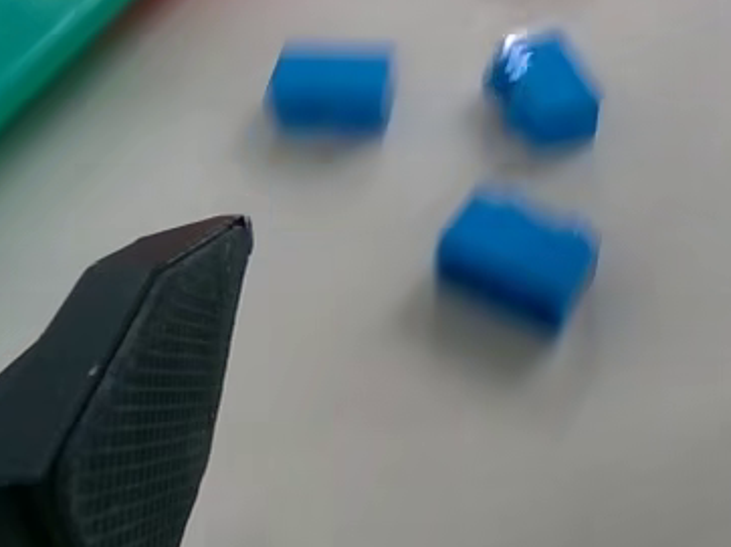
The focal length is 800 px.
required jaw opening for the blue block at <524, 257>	33 mm
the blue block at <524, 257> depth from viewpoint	174 mm
